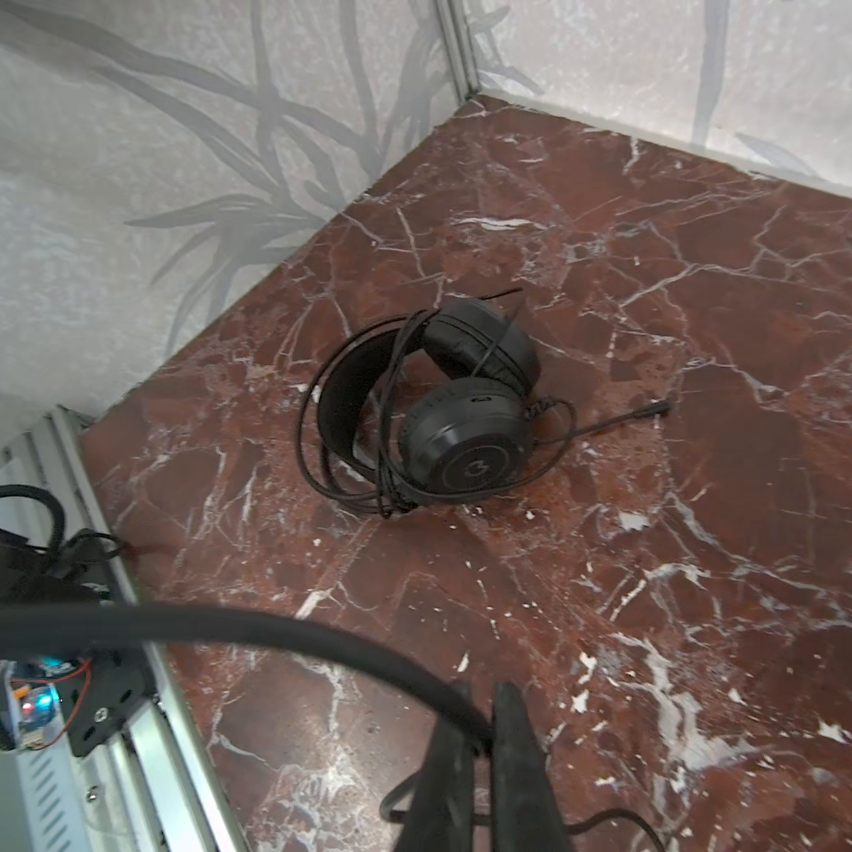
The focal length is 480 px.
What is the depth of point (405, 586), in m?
0.39
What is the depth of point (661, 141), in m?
0.56
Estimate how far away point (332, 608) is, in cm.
39.2
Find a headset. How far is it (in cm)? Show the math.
Location: (467, 441)
Opposite edges: (449, 304), (499, 494)
Apparent size = sqrt((499 - 449)^2 + (494 - 304)^2) = 196 px
Actual size ≈ 14.7 cm
Depth = focal length * actual size / apparent size = 480 * 14.7 / 196 = 36.0 cm
